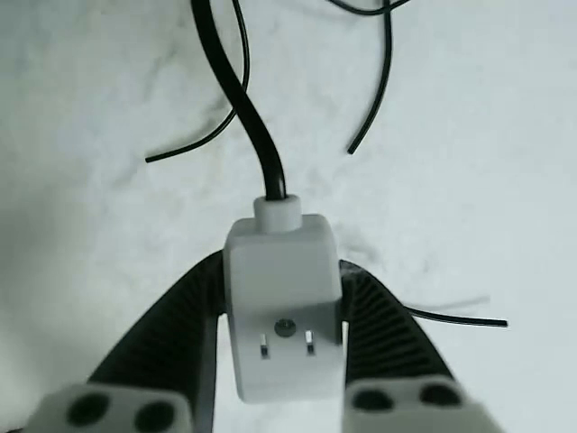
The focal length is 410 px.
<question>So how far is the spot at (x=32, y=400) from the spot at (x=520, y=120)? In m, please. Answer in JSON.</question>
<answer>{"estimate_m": 0.365}</answer>
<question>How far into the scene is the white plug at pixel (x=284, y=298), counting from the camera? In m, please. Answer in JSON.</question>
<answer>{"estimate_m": 0.114}</answer>
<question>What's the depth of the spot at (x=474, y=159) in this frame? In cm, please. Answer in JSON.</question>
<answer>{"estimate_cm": 27.4}</answer>
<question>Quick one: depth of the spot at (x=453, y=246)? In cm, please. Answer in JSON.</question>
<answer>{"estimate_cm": 28.4}</answer>
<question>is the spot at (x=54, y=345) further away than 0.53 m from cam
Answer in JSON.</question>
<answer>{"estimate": false}</answer>
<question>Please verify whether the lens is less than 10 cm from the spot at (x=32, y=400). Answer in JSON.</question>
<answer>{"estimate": false}</answer>
